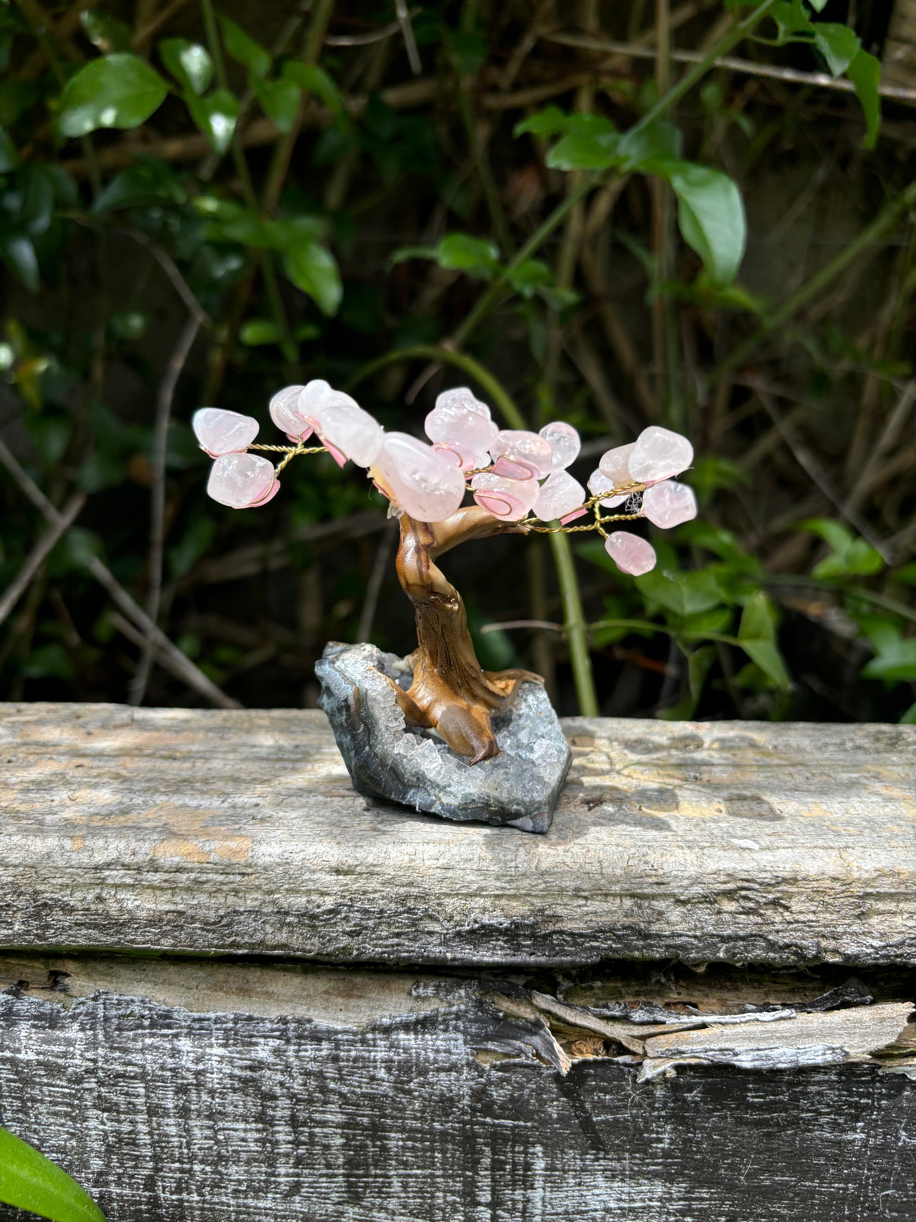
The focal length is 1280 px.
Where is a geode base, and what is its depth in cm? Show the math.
Position in the image: (430, 756)
Opposite edges: (320, 698), (560, 793)
Size in the image = √((560 − 320)² + (793 − 698)²) = 258 px
Physical size ≈ 5.2 cm
Depth = focal length × physical size ÷ size in the image = 1280 × 5.2 ÷ 258 = 25.8 cm
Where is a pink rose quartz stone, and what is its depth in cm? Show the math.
Position in the image: (418, 478)
Opposite edges: (381, 448), (454, 510)
Size in the image = √((454 − 381)² + (510 − 448)²) = 96 px
Physical size ≈ 1.7 cm
Depth = focal length × physical size ÷ size in the image = 1280 × 1.7 ÷ 96 = 22.7 cm
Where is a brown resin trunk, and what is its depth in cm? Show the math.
Position in the image: (449, 640)
Opposite edges: (436, 523), (473, 763)
Size in the image = √((473 − 436)² + (763 − 523)²) = 243 px
Physical size ≈ 4.9 cm
Depth = focal length × physical size ÷ size in the image = 1280 × 4.9 ÷ 243 = 25.8 cm
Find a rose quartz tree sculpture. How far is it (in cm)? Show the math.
Position in the image: (442, 516)
Opposite edges: (200, 446), (651, 564)
Size in the image = √((651 − 200)² + (564 − 446)²) = 466 px
Physical size ≈ 8.8 cm
Depth = focal length × physical size ÷ size in the image = 1280 × 8.8 ÷ 466 = 24.2 cm
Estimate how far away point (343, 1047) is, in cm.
23.8
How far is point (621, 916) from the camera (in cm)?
23.6
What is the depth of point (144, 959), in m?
0.245
